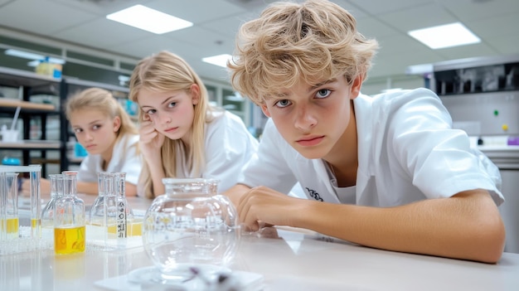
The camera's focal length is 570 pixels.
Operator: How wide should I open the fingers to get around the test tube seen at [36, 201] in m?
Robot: 0.015 m
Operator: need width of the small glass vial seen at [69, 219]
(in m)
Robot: 0.043 m
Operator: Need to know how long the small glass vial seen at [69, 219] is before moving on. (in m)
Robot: 0.112 m
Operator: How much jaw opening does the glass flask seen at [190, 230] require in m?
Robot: 0.119 m
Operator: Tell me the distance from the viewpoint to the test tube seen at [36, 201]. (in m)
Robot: 0.860 m
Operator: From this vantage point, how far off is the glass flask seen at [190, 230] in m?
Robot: 0.628 m
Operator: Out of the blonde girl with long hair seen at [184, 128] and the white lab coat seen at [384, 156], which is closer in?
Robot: the white lab coat
